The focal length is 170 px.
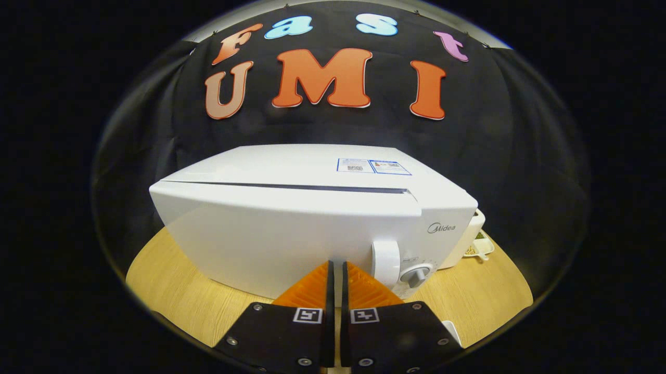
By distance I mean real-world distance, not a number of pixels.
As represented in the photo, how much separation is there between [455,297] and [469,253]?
16.4 centimetres

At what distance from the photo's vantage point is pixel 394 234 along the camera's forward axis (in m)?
0.129

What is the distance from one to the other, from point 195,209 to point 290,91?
0.563 metres

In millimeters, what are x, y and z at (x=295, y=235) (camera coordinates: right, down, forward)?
(-35, 39, 133)

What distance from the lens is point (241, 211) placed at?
123 mm

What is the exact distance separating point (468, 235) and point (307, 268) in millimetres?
284

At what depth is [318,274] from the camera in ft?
0.389

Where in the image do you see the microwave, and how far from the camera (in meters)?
(291, 228), 0.129 meters

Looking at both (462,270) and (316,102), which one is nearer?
(462,270)

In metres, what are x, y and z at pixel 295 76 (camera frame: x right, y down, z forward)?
(-0.149, -0.476, 0.449)

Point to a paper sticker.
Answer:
(375, 164)

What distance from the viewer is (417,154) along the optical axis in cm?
57.7

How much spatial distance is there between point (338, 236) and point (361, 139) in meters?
0.513

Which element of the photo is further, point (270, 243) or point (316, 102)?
point (316, 102)

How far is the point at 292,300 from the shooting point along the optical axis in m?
0.081

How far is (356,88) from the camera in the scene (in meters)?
0.469

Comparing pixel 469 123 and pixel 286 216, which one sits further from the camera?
pixel 469 123

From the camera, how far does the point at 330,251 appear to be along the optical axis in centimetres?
14.1

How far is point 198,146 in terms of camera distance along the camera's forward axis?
0.615 metres

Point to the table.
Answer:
[177, 291]
